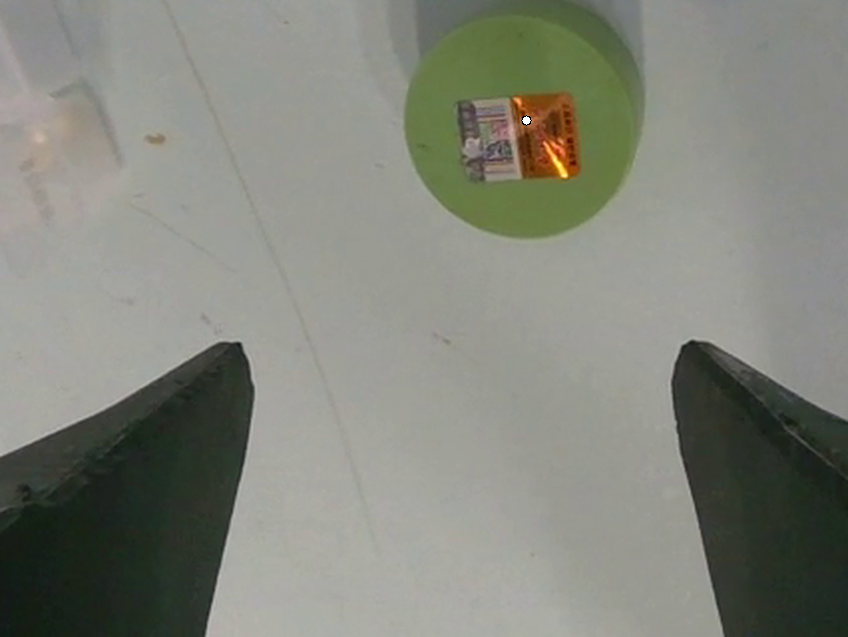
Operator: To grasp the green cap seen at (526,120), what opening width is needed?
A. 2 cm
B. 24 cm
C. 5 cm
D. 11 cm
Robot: C. 5 cm
